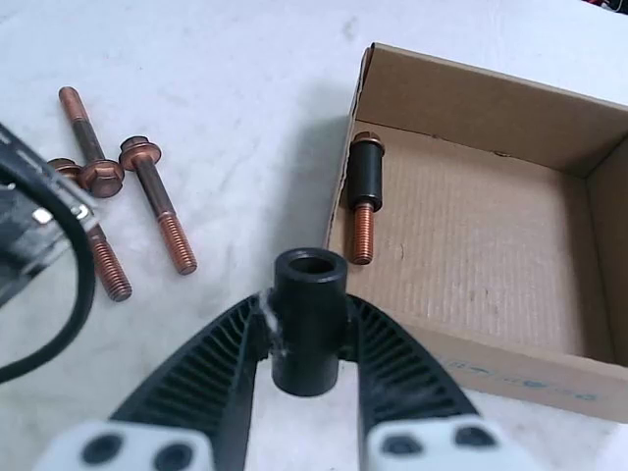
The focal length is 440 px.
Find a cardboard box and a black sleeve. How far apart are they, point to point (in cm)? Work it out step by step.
Cardboard box: at (470, 99), depth ≈ 24.2 cm
Black sleeve: at (309, 319), depth ≈ 11.3 cm
Difference across the image ≈ 12.7 cm
Depth difference = 24.2 - 11.3 = 12.9 cm
Straight-line distance = √(difference across the image² + depth difference²) = √(12.7² + 12.9²) = 18.1 cm
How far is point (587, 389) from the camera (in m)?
0.173
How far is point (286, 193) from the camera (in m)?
0.242
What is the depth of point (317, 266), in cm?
12.4
